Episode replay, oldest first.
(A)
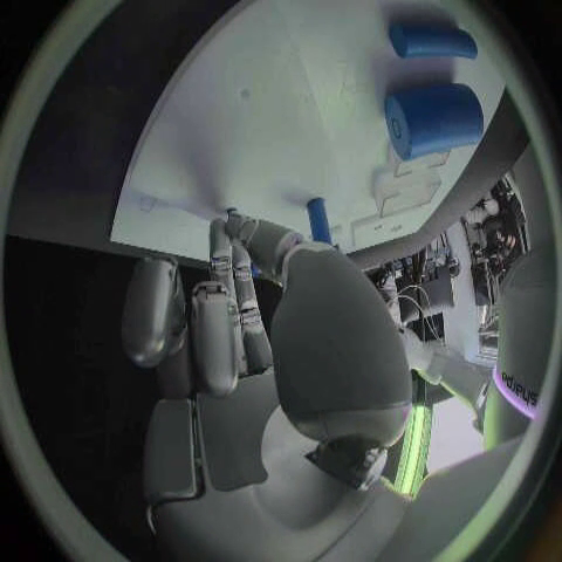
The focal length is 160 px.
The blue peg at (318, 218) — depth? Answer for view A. 12.8 cm
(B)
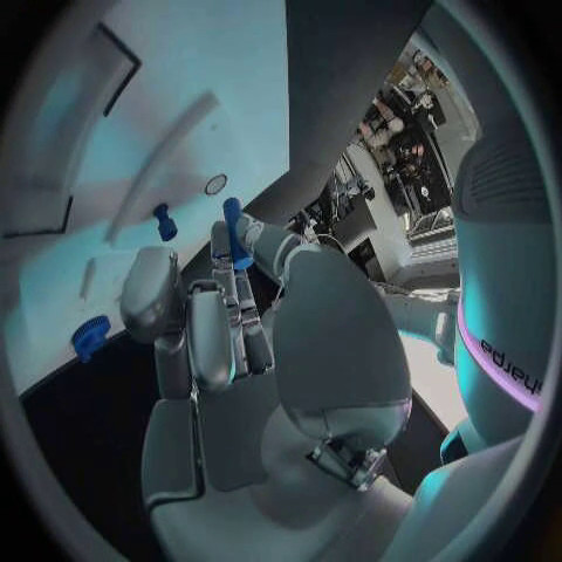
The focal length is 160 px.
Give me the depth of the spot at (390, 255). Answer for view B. 283.0 cm
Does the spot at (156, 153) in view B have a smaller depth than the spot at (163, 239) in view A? yes
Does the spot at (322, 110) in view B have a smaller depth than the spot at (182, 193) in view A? no
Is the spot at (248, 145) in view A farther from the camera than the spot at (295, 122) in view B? no
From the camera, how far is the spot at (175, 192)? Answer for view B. 9.7 cm
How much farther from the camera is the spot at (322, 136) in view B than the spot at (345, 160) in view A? 8.2 cm
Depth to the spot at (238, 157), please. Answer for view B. 12.1 cm
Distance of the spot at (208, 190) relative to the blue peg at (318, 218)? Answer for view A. 9.3 cm
